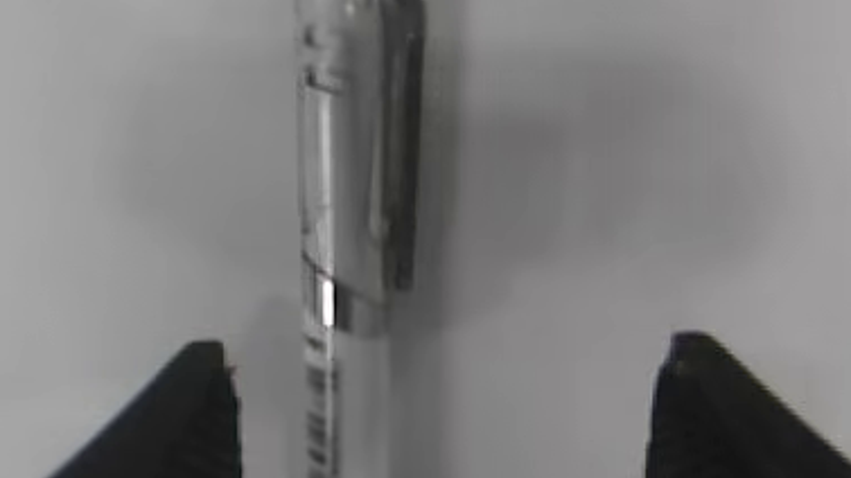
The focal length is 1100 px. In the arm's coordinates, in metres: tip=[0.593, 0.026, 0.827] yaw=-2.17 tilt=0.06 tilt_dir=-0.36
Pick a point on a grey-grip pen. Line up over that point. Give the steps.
Grey-grip pen: pixel (346, 294)
Going straight down, the gripper lands at: (437, 237)
Gap right in the picture ~ -0.012 m
Gap up in the picture ~ -0.003 m
Picture right, in the arm's axes = (cos(yaw), sin(yaw)) = (cos(-2.17), sin(-2.17)) = (-0.564, -0.826)
Picture up, in the arm's axes = (-sin(yaw), cos(yaw)) = (0.826, -0.564)
Move = gap right * picture right + gap up * picture up = -0.012 * (-0.564, -0.826) + (-0.003) * (0.826, -0.564) = (0.004, 0.012) m
Goal = tip + move = (0.593, 0.026) + (0.004, 0.012) = (0.597, 0.038) m
Distance to move = sqrt(0.004**2 + 0.012**2) = 0.013 m
Lined up already (within 0.02 m)? 0.013 < 0.02, so yes
